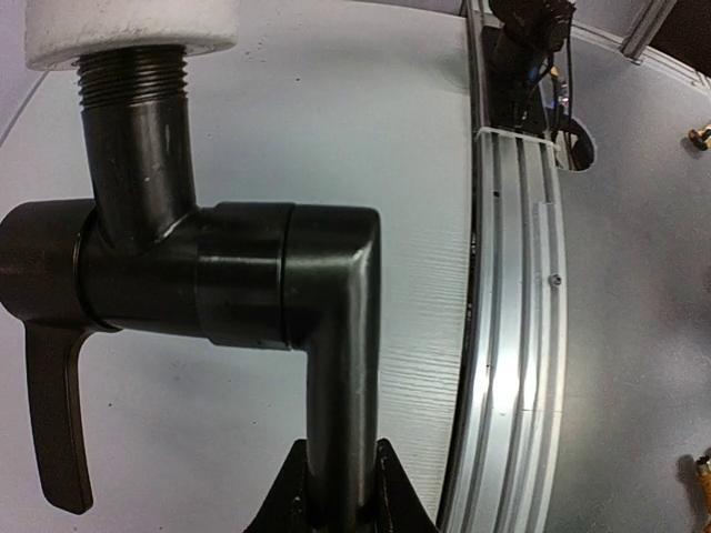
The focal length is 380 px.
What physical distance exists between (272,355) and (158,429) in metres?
0.128

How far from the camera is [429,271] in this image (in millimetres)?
341

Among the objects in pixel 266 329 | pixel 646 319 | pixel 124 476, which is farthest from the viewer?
pixel 646 319

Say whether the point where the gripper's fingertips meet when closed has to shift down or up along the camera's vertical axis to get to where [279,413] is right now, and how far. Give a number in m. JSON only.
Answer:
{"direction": "down", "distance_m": 0.076}

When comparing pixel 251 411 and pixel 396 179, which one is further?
pixel 396 179

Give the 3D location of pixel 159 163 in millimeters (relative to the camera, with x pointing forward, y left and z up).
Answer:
(57, 31, 16)

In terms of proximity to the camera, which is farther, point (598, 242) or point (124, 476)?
point (598, 242)

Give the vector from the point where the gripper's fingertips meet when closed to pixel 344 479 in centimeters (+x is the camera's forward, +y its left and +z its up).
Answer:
(-3.0, 0.0, 1.1)

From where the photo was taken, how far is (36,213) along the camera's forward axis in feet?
0.207

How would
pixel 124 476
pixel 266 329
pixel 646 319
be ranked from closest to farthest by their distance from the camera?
pixel 266 329, pixel 124 476, pixel 646 319

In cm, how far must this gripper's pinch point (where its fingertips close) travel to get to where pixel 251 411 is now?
22.9

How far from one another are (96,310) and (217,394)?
26.7 centimetres

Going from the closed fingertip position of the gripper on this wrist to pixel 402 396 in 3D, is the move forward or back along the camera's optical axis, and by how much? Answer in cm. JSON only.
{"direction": "forward", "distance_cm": 20.6}

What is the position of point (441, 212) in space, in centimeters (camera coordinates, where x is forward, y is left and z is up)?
(36.4, -9.5, 4.7)

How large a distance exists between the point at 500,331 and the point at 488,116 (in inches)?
9.77

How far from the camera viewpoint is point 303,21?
483mm

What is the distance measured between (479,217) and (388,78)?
214 millimetres

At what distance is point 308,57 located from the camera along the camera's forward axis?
449 millimetres

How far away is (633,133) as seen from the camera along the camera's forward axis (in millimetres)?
402

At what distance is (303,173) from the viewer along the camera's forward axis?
379 millimetres

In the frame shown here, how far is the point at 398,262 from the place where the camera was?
34.4cm

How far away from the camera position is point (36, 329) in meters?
0.064

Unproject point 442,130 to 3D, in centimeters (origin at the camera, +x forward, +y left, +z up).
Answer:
(40.3, -11.0, 14.7)

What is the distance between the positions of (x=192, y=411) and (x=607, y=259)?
43.2 centimetres

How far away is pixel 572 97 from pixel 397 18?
28.0 cm

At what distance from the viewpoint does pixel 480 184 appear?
37.3 centimetres
